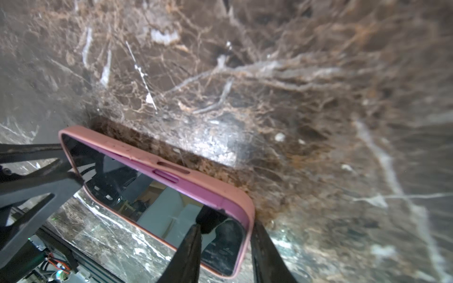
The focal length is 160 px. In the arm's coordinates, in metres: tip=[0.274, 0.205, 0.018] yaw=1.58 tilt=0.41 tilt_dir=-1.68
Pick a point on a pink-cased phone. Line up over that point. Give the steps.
Pink-cased phone: pixel (217, 195)
Spot straight below the gripper: (224, 231)
Gap right in the image ≈ -0.004 m
Gap up in the image ≈ 0.025 m
Image right, in the arm's axes = (cos(yaw), sin(yaw)) = (cos(1.58), sin(1.58)) = (-0.009, 1.000)
Image up, in the arm's axes = (-sin(yaw), cos(yaw)) = (-1.000, -0.009)
Move = gap right * image right + gap up * image up = -0.004 * (-0.009, 1.000) + 0.025 * (-1.000, -0.009) = (-0.025, -0.004) m
Target = tip + move = (0.274, 0.205) + (-0.025, -0.004) = (0.249, 0.201) m
Distance to move = sqrt((-0.025)^2 + (-0.004)^2) = 0.025 m
Lined up to begin with (within 0.02 m)? 0.025 >= 0.02, so no
